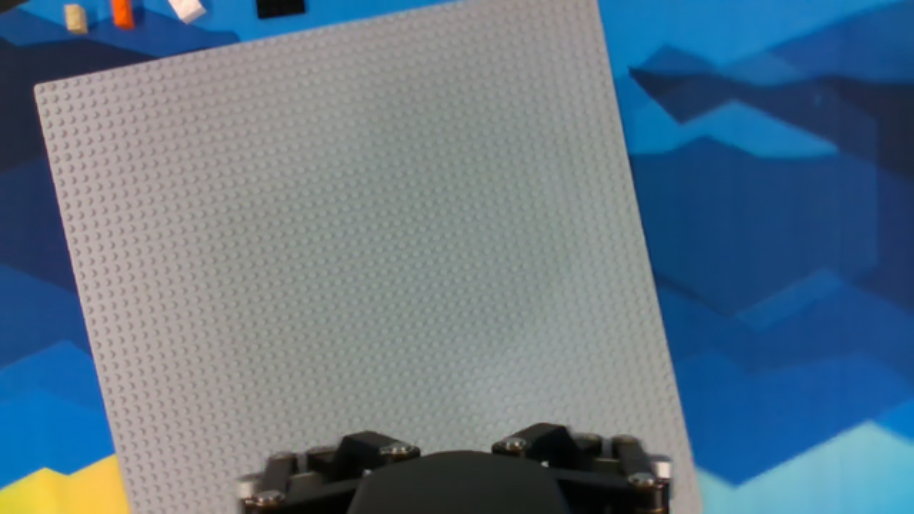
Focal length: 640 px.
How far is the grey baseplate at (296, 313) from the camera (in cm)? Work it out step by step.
True span ≈ 38.3 cm
Endpoints: (95, 355), (643, 241)
Span in the image = √((643 - 95)² + (355 - 241)²) = 560 px
Distance from the camera = focal length × true span / span in the image = 640 × 38.3 / 560 = 43.8 cm
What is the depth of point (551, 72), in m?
0.443
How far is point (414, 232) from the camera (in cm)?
44.3
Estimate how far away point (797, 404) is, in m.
0.455
